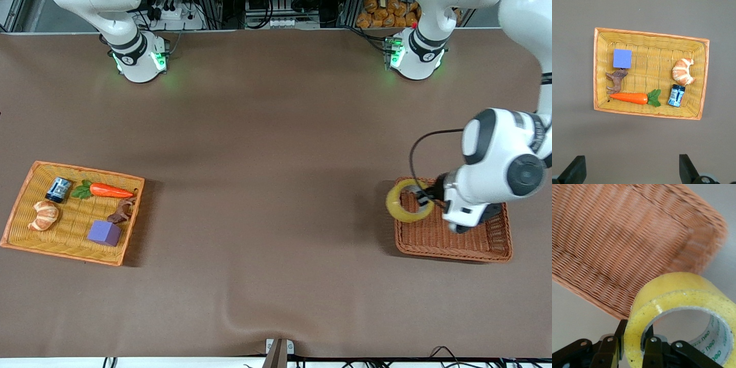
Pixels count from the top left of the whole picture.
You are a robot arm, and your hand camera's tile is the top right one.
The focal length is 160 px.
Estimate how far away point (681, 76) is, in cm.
56.8
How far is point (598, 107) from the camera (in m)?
0.563
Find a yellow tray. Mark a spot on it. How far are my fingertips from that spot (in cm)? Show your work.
Where the fingertips would meet: pixel (633, 157), depth ~ 16.4 cm
Yellow tray: pixel (599, 74), depth ~ 56.3 cm
Forward = object depth - fingertip depth = 56.3 - 16.4 = 39.9 cm
Right of the fingertips ~ -14.4 cm
Down from the fingertips ~ -14.9 cm
Straight-line distance = sqrt(forward**2 + right**2 + down**2) = sqrt(39.9**2 + (-14.4)**2 + (-14.9)**2) = 45.0 cm
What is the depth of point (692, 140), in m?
0.645
